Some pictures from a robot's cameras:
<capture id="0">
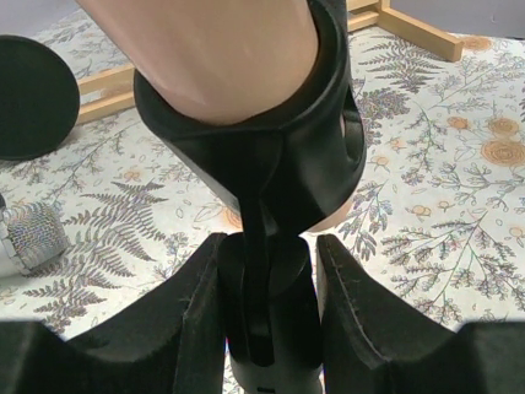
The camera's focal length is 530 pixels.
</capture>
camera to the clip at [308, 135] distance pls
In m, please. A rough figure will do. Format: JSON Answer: {"estimate_m": 0.10}
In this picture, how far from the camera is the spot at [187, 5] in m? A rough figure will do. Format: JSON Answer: {"estimate_m": 0.08}
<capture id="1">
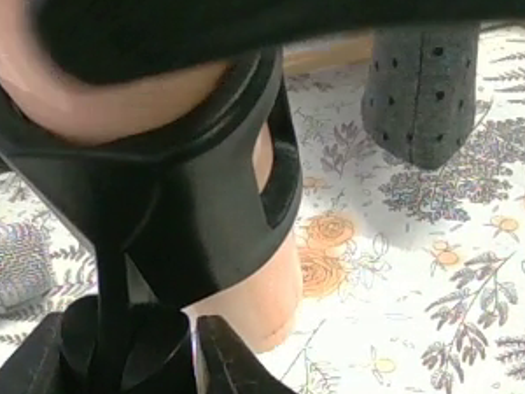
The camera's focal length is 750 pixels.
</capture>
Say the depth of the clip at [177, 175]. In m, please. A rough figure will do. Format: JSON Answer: {"estimate_m": 0.10}
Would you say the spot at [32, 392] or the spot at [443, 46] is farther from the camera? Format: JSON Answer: {"estimate": "spot at [443, 46]"}
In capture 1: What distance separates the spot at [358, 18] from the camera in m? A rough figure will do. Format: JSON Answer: {"estimate_m": 0.07}
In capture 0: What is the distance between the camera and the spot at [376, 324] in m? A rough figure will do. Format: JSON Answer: {"estimate_m": 0.08}
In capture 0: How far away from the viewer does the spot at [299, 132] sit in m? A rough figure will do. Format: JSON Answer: {"estimate_m": 0.10}
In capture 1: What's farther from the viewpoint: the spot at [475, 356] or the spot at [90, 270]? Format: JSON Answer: {"estimate": "spot at [90, 270]"}
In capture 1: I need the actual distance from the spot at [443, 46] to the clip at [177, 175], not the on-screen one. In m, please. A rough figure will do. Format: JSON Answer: {"estimate_m": 0.31}
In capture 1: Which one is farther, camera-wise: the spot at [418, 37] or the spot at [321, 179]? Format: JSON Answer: {"estimate": "spot at [321, 179]"}
